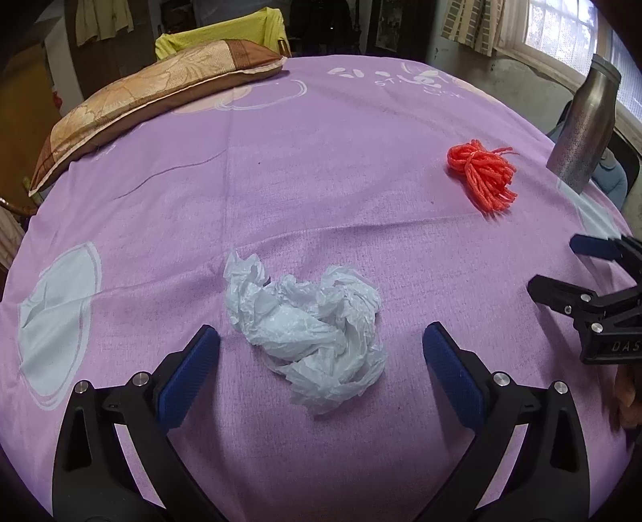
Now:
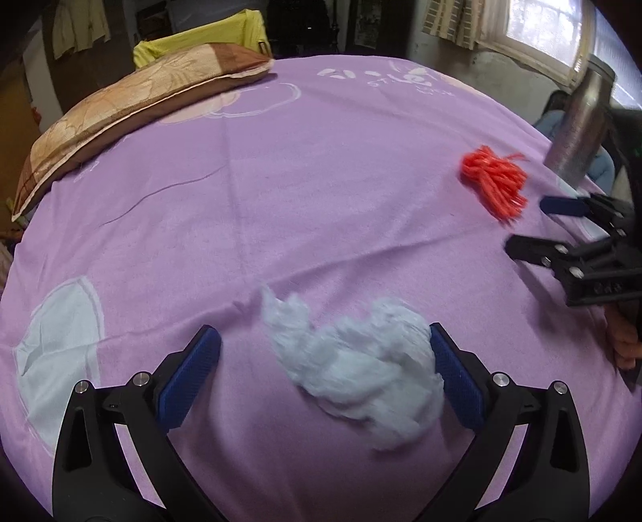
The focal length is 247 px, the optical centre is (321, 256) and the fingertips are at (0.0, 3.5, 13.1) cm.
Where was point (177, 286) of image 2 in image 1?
[166, 251]
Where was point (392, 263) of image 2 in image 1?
[358, 239]
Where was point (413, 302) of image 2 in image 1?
[374, 279]
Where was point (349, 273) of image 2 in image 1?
[313, 245]
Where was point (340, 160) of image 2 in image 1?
[330, 149]
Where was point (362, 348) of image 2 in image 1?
[304, 307]
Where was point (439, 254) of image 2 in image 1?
[411, 237]
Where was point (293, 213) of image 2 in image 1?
[275, 193]
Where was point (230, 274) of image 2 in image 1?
[211, 242]
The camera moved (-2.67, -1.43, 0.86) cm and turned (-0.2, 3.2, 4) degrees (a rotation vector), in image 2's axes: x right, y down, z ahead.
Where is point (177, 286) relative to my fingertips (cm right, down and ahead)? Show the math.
In image 1: (166, 251)
Lens distortion: too large to triangulate
Depth by eye ≈ 12.7 cm
Right of the camera ≈ -8.5 cm
Down from the camera ≈ 1.8 cm
Offset = (right, down, depth) - fingertips = (-8.5, 1.8, 12.7) - (0.0, 3.5, 13.1) = (-8.5, -1.7, -0.4) cm
Would closing now pinch that exact spot? no
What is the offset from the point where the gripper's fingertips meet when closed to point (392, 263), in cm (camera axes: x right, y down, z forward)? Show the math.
In image 1: (358, 239)
Lens distortion: small
Corrected for the turn = (358, 239) rotated by (0.2, -3.2, -4) degrees = (343, 236)
Parallax in x = 343 - 392 = -49 px
Pixels from centre = 343 - 321 = 22 px
Depth = (focal length · move right - pixels from centre · move ahead) / parallax = (247 · (-2.67) - 22 · 0.86) / (-49) = (-659.49 - 18.92) / (-49) = -678.41 / (-49) = 13.8 cm
Right of the camera = (x - centre x) · depth / focal length = (392 - 321) · 13.8 / 247 = 4.0 cm
Down from the camera = (y - centre y) · depth / focal length = (263 - 256) · 13.8 / 247 = 0.4 cm
Offset = (right, down, depth) - fingertips = (4.0, 0.4, 13.8) - (0.0, 3.5, 13.1) = (4.0, -3.1, 0.7) cm
Would closing now pinch that exact spot? no
